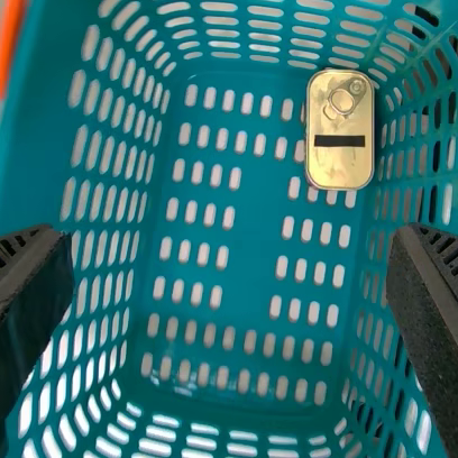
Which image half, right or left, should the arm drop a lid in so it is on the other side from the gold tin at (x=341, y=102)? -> left
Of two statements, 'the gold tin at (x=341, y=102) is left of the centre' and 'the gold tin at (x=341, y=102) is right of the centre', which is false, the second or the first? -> the first
